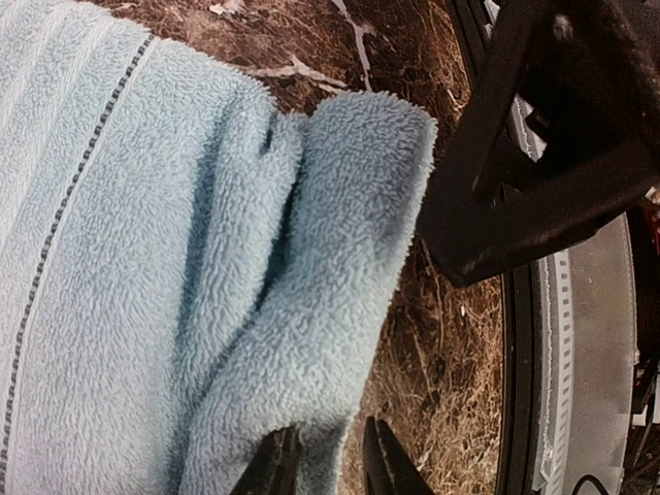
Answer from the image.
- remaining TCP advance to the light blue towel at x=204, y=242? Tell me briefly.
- 2.0 centimeters from the fingertips.
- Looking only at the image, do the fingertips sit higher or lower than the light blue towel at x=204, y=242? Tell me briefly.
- The fingertips are lower in the image.
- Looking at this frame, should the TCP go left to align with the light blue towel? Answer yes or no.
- yes
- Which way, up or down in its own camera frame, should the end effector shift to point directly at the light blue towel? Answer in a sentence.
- I'd say up.
